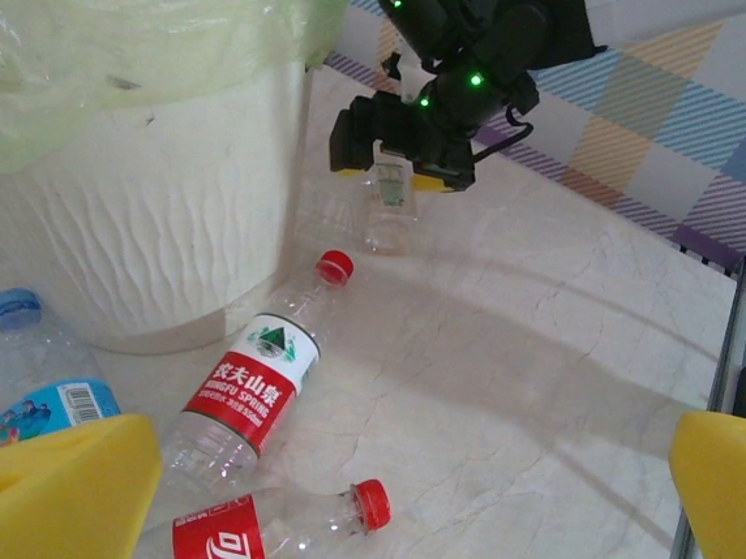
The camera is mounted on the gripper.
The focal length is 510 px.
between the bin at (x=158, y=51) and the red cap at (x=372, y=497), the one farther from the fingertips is the red cap.
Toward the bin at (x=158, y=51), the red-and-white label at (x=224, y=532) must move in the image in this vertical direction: up.
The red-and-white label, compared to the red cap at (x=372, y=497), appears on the left side in the image.
